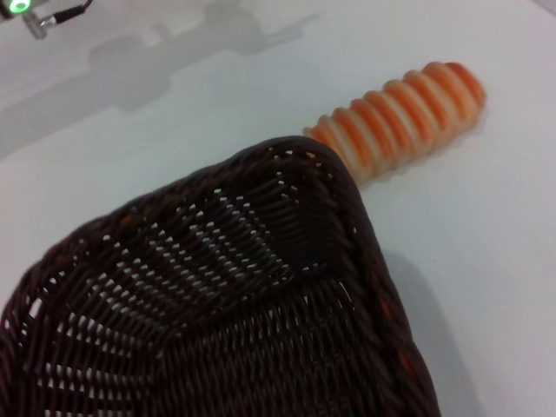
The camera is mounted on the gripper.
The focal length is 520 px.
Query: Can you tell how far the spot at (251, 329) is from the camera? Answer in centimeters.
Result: Looks like 34.7 cm.
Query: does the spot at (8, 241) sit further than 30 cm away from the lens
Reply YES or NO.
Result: YES
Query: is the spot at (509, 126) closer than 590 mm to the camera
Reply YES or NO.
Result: YES
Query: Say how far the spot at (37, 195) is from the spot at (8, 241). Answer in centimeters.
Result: They're about 4.4 cm apart.
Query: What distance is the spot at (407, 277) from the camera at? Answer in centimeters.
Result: Depth: 35.2 cm.
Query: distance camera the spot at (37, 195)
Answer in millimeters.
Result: Its depth is about 427 mm.
